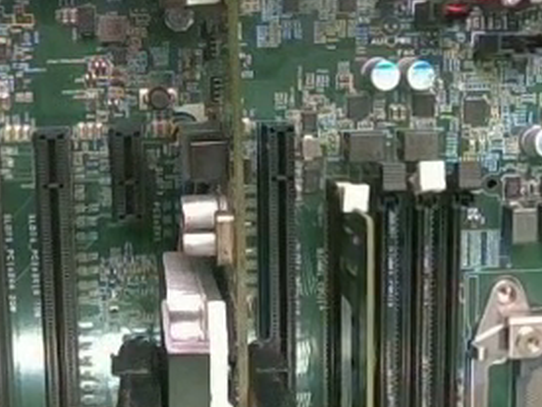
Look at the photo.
Q1. From the camera, how far is the point at (476, 154) (mm)? No need to be exact.
A1. about 230 mm

Q2. From the camera, how far is the point at (328, 44) (mm)? No need to be exact.
A2. about 217 mm

Q3. From the camera, how far is the point at (79, 32) (mm)? No need to be exact.
A3. about 205 mm

Q4. From the camera, how far is the point at (460, 185) (mm)? No need to be exact.
A4. about 211 mm

Q5. From the camera, how far is the point at (61, 350) (mm)? No need to be exact.
A5. about 221 mm

